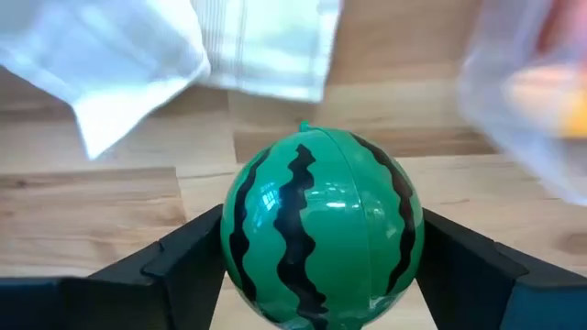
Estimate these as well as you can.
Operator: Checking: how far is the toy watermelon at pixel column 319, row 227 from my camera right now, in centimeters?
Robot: Around 7.0 cm.
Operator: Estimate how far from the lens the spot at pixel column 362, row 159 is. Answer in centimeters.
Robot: The depth is 7.8 cm.
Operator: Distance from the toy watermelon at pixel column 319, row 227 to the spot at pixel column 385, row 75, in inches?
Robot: That's roughly 4.6 in.
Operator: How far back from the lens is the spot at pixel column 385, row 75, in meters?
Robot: 0.159 m or so.
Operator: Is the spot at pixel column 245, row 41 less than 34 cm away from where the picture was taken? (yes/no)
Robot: yes
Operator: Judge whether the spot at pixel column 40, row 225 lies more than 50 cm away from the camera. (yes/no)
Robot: no
